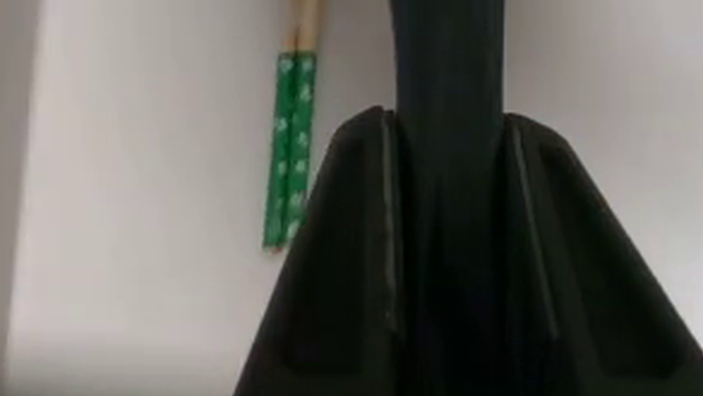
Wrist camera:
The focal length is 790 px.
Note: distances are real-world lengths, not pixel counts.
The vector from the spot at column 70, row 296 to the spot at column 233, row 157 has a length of 3.2 in.
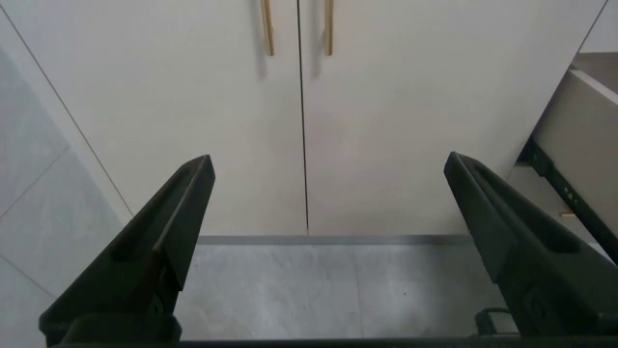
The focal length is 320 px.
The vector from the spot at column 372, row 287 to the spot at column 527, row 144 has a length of 19.0 in.
